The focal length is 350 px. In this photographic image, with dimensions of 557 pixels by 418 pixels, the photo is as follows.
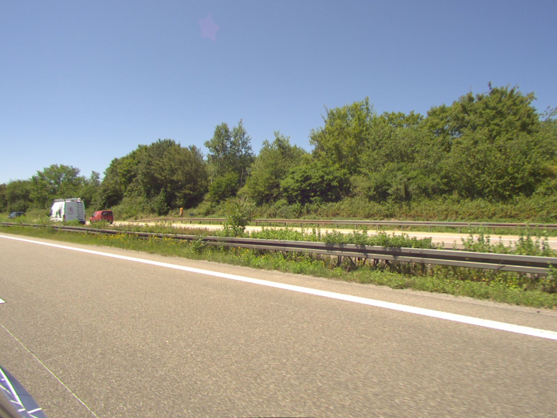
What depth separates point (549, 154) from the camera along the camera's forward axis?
26.7m

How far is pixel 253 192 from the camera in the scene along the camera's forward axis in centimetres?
4316

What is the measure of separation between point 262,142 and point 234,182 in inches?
269

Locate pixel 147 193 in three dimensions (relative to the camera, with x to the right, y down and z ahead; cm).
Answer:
(-2289, -270, 6062)

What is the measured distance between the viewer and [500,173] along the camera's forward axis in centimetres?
2678

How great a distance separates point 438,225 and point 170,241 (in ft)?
61.9

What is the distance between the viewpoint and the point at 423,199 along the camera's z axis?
3068 centimetres

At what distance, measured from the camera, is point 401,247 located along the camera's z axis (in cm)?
771

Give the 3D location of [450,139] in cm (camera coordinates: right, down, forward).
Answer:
(1642, -642, 3305)

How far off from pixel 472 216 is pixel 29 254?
91.6 feet

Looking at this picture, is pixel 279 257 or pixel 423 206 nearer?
pixel 279 257

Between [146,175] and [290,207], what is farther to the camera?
[146,175]

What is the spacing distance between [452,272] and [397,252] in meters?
1.17

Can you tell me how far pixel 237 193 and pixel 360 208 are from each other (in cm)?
1986

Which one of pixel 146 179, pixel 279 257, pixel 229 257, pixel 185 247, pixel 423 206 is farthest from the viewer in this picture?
pixel 146 179

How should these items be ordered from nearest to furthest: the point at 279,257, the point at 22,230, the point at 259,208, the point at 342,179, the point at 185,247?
the point at 279,257
the point at 185,247
the point at 22,230
the point at 342,179
the point at 259,208

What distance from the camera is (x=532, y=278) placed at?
624 cm

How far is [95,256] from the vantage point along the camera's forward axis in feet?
39.4

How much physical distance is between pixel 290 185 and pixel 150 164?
2972 centimetres

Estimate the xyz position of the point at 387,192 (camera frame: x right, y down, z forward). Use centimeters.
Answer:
(1040, -154, 3311)

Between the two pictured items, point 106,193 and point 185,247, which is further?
point 106,193

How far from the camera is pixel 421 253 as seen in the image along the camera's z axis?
7371 millimetres

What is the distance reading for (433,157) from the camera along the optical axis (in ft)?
101
